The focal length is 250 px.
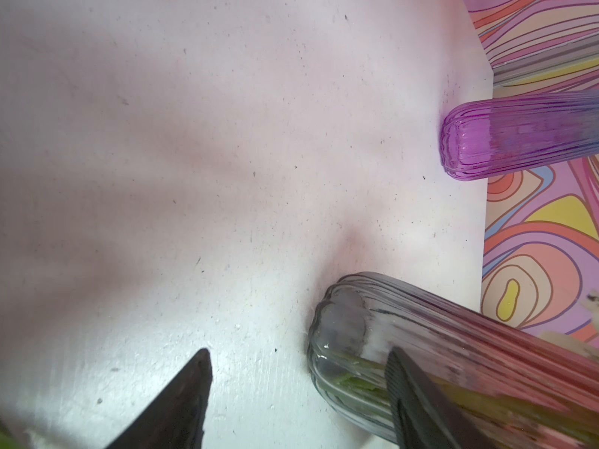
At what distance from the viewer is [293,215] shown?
0.590 feet

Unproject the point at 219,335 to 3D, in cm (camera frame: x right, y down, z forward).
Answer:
(-4.6, 6.0, 14.6)

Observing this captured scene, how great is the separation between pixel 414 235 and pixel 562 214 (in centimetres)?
46.9

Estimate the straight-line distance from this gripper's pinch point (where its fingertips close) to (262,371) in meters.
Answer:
0.09

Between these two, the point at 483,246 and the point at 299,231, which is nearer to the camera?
the point at 299,231

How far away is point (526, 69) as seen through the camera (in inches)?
23.23

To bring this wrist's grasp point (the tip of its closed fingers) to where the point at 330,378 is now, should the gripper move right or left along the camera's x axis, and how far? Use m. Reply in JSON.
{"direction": "right", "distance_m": 0.022}

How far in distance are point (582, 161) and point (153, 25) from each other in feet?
2.56

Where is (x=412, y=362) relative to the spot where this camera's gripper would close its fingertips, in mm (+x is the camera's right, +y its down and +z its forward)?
(38, -7, -11)

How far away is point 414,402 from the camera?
0.228 feet

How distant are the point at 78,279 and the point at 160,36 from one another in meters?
0.11

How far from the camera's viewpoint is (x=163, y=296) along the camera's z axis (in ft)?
0.41

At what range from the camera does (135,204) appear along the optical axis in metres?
0.12

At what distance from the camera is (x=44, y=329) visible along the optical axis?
0.318ft

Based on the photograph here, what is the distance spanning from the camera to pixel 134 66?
0.364 feet

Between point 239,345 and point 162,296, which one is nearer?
point 162,296

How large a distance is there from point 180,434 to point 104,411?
2.35 inches

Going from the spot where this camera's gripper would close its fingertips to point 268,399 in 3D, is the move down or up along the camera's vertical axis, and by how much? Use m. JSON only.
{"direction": "down", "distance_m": 0.062}

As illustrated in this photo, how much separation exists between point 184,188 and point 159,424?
3.70 inches

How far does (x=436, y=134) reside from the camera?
1.196ft

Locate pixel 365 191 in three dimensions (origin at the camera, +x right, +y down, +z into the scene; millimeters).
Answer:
(64, -30, 241)

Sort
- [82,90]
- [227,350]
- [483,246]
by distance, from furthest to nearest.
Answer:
[483,246]
[227,350]
[82,90]

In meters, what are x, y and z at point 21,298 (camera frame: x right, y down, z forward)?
(-0.102, 0.025, 0.092)

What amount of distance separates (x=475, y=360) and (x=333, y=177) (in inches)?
5.60

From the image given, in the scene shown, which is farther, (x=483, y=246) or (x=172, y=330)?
(x=483, y=246)

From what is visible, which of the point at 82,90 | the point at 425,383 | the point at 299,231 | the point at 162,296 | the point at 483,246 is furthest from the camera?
the point at 483,246

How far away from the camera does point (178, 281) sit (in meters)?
0.13
